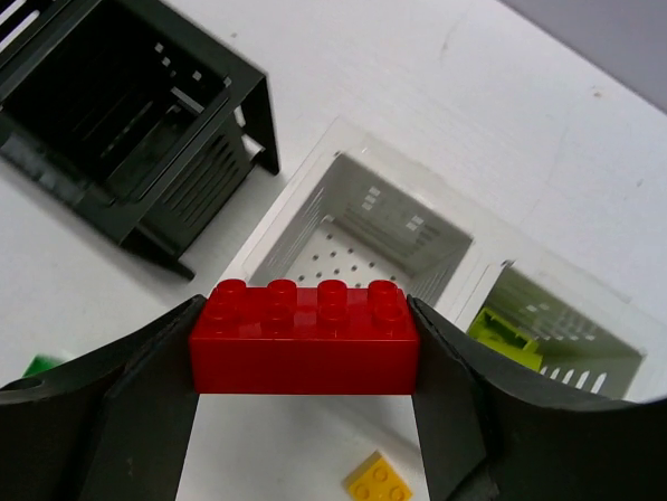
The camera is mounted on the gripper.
What is the depth value of point [141, 415]? Round it. Reply in plain English. 9 cm from the camera.
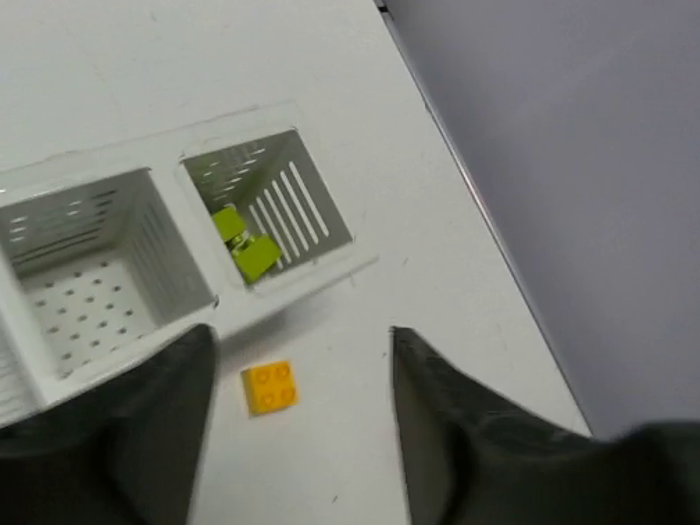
What is the depth value of point [239, 246]? Round it. Reply in plain English. 36 cm from the camera.
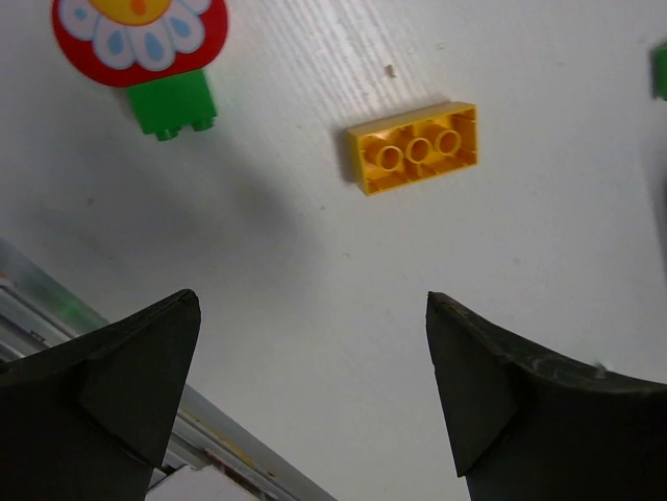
What is the depth value of point [546, 166]? Round it. Reply in plain English. 26 cm from the camera.
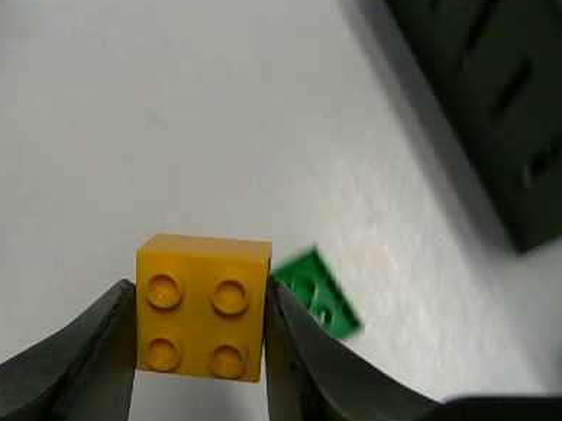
What is the depth value of point [554, 129]? Round it. Reply in plain English. 23 cm from the camera.
